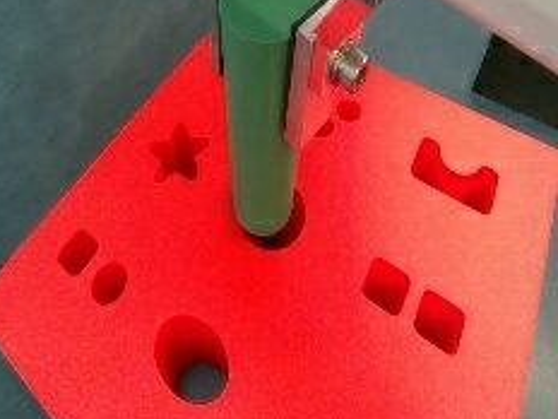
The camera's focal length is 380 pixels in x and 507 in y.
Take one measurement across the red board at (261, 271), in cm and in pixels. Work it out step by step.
True size ~ 25.2 cm
Opposite edges: (31, 237), (535, 313)
Size in the image = sqrt((535 - 31)**2 + (313 - 237)**2) = 510 px
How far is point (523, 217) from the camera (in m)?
0.19
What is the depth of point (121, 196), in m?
0.22
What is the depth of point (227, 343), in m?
0.17
